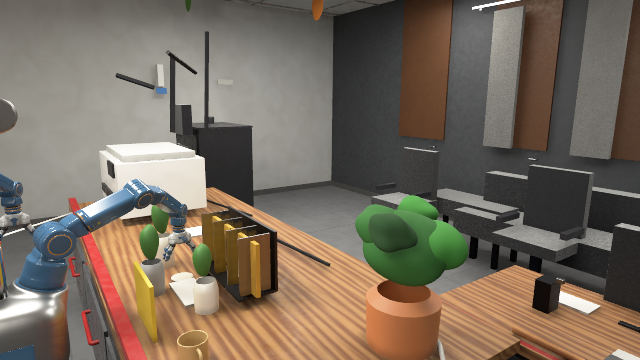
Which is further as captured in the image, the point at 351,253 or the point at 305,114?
the point at 305,114

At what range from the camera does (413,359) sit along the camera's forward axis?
1.408m

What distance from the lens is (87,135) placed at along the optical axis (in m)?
5.518

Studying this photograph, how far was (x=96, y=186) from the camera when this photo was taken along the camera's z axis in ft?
18.638

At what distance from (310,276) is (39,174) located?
4.817 meters

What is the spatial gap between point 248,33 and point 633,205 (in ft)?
18.090

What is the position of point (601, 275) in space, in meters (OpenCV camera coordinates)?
(2.110, 0.716, 3.085)

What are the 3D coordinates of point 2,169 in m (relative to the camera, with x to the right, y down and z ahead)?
(-3.902, -0.129, 5.060)

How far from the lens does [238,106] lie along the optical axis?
6.664 m

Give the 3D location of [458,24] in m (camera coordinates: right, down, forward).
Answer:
(1.786, -2.005, 5.309)

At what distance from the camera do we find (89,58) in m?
5.386

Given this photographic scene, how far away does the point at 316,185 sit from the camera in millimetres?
7774

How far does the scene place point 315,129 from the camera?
758.8 cm

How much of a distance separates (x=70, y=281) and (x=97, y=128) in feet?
8.368

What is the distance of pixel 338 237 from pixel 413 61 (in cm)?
282.9

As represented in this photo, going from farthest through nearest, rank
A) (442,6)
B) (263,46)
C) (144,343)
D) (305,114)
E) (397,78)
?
(305,114)
(263,46)
(397,78)
(442,6)
(144,343)

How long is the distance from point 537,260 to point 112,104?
5.408 m

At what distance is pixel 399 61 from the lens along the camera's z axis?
244.60 inches

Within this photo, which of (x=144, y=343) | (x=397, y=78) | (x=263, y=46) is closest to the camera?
(x=144, y=343)

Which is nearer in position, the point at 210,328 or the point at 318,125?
the point at 210,328

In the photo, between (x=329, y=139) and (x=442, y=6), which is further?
(x=329, y=139)

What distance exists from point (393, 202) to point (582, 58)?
2315 mm

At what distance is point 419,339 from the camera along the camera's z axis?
139.4 centimetres
